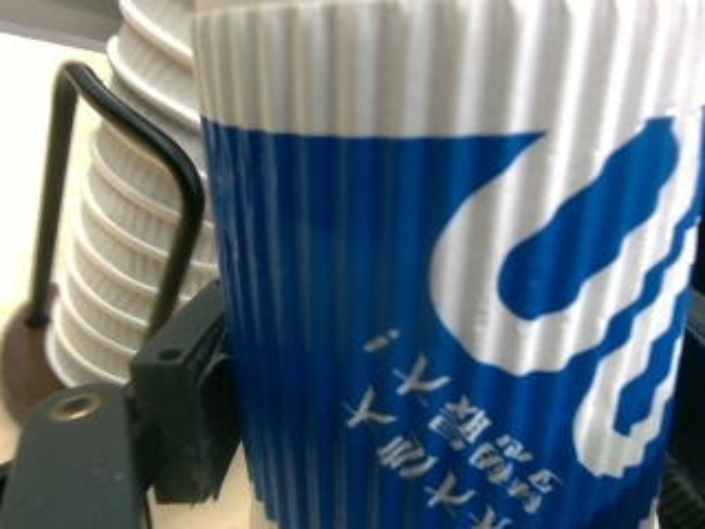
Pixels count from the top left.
Measured from the camera, the farther of the cup at (454, 274) and pixel (219, 349) is pixel (219, 349).
From pixel (219, 349) to the cup at (454, 274) it is 4.5 centimeters.
As for pixel (18, 258) and pixel (170, 373), the farther away is pixel (18, 258).
